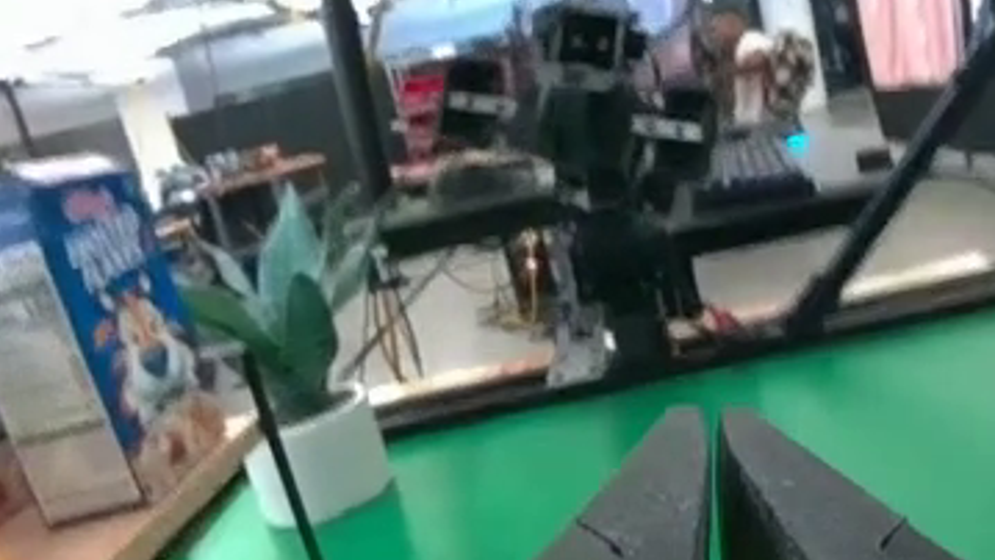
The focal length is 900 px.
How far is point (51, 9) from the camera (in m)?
4.607
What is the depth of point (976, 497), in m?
0.483
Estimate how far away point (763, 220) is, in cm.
117.1
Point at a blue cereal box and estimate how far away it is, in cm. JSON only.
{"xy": [56, 275], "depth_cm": 30.2}
